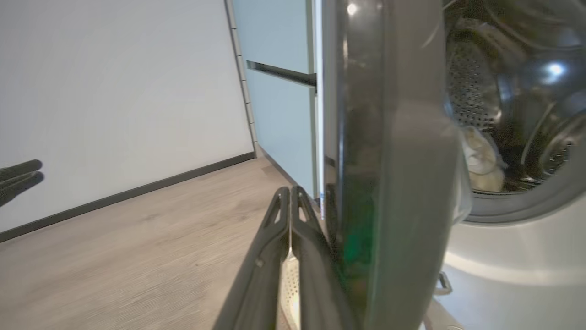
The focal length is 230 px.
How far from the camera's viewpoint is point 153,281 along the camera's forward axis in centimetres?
65.2

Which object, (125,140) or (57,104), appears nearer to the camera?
(57,104)

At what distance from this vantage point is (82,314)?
1.869ft

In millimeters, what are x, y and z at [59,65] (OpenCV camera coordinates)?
(-829, -355, 750)

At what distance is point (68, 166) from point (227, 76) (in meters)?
0.76

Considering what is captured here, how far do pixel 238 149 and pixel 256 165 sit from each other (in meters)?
0.14

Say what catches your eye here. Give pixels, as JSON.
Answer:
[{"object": "clothes", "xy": [480, 165]}]

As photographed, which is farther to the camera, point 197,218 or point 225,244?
point 197,218

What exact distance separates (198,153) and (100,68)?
1.696 feet

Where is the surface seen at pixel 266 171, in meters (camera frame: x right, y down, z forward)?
(-0.124, 0.033, 1.137)

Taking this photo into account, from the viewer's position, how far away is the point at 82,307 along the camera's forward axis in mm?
586

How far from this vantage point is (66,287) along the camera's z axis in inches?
25.05

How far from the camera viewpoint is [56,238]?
81.4 centimetres

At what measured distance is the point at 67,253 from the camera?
2.436 feet

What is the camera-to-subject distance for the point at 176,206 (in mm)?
946

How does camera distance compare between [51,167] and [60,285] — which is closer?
[60,285]

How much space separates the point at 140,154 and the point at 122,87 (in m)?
0.30

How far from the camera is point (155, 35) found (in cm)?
84.9
